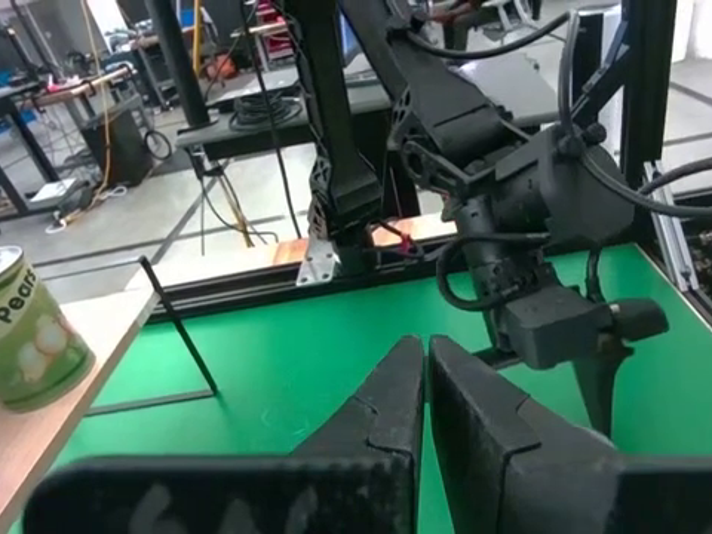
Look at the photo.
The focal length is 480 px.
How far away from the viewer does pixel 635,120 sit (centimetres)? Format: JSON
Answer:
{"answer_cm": 50.7}
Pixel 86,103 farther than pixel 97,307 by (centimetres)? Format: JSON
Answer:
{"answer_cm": 325.1}
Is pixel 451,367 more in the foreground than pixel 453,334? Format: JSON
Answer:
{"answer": true}
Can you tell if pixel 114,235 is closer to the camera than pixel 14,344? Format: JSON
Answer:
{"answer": false}
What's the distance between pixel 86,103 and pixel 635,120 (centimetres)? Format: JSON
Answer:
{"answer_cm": 408.9}
